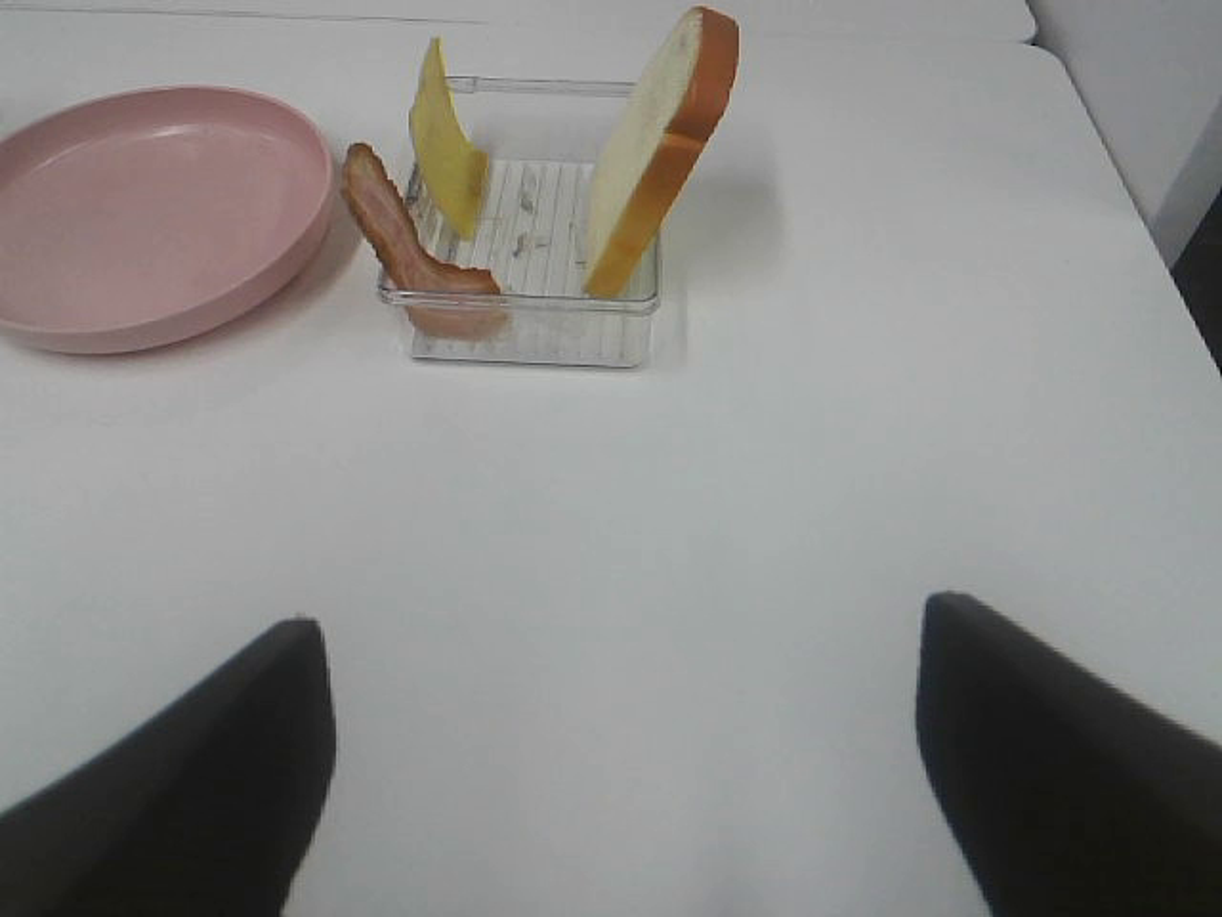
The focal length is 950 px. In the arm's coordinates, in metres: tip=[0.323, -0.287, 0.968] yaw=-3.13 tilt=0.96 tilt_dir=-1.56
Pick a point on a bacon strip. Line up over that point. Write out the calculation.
Bacon strip: pixel (379, 211)
Spot straight below the gripper: below the picture
Gap right in the picture ≈ -0.099 m
Gap up in the picture ≈ 0.288 m
Picture right, in the arm's axes = (cos(yaw), sin(yaw)) = (cos(-3.13), sin(-3.13)) = (-1.000, -0.012)
Picture up, in the arm's axes = (-sin(yaw), cos(yaw)) = (0.012, -1.000)
Move = gap right × picture right + gap up × picture up = -0.099 × (-1.000, -0.012) + 0.288 × (0.012, -1.000) = (0.102, -0.287) m
New position = tip + move = (0.323, -0.287) + (0.102, -0.287) = (0.425, -0.574) m
Length of the move = √(0.102² + (-0.287)²) = 0.305 m
Lined up before moving (within 0.02 m)? 0.305 ≥ 0.02, so no
